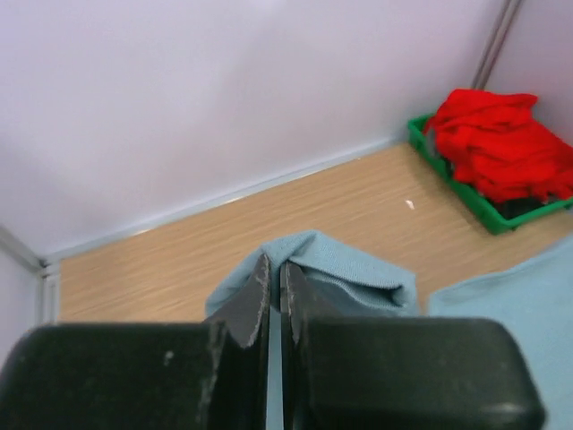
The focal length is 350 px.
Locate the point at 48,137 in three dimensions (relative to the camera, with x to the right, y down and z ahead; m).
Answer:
(-0.395, -0.131, 0.575)

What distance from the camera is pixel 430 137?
2.840 feet

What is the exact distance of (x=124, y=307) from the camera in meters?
0.694

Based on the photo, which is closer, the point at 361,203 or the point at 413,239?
the point at 413,239

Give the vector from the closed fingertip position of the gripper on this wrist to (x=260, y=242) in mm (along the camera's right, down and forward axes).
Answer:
(-54, 37, 618)

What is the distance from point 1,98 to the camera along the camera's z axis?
0.504 meters

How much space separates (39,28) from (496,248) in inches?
34.22

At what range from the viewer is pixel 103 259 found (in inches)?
29.96

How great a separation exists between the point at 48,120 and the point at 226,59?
0.982ft

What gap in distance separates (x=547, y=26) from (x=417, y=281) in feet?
1.957

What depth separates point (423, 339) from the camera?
33mm

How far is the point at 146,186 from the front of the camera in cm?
74.1

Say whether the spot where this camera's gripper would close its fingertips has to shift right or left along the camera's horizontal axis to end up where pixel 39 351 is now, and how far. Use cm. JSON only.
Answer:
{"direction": "left", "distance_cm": 1.9}

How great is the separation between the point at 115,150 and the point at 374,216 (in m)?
0.548

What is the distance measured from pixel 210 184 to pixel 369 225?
371 millimetres

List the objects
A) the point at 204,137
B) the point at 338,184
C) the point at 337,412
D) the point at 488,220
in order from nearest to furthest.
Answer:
the point at 337,412, the point at 204,137, the point at 488,220, the point at 338,184

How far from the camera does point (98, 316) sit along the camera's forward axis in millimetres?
686

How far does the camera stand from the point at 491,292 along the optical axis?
652 mm

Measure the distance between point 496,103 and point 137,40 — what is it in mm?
721

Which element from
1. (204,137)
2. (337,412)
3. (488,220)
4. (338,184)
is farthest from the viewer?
(338,184)

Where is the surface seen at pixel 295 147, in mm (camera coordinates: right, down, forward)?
(20, -162, 823)

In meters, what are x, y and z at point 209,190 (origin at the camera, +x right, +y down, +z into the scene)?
(-0.182, -0.062, 0.826)

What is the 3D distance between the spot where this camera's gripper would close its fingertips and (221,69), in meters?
0.534

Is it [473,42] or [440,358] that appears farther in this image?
[473,42]

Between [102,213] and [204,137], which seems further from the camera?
[102,213]

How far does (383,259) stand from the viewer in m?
0.730

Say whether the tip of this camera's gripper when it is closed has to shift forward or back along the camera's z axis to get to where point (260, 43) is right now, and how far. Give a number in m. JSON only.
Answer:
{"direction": "forward", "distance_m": 0.435}
